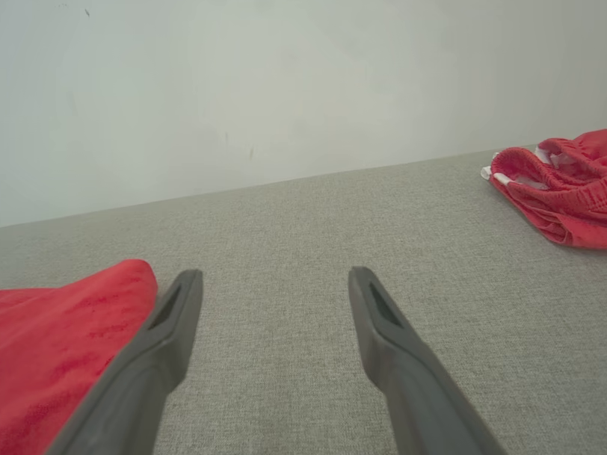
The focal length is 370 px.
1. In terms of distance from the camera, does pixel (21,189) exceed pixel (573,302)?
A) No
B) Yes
B
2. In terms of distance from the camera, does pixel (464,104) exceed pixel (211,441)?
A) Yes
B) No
A
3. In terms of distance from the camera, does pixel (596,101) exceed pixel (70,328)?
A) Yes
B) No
A
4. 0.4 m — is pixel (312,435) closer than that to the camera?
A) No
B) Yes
B
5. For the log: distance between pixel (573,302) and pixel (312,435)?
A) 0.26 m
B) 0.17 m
B
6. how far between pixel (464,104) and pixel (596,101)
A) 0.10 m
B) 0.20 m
B
